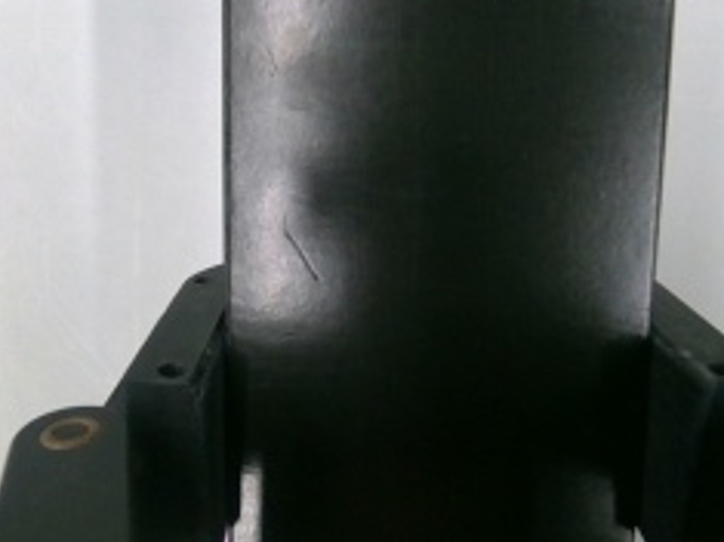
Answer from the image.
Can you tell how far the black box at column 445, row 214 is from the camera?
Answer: Roughly 7.6 centimetres from the viewpoint.
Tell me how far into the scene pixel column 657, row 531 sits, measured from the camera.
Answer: About 7.8 centimetres.
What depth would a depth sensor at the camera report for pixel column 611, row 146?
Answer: It's about 7.5 centimetres away.
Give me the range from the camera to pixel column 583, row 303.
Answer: Its depth is about 7.8 centimetres.
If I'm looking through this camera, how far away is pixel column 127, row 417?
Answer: Estimated at 7.0 centimetres.
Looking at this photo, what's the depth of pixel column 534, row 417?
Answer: 8.0 centimetres.
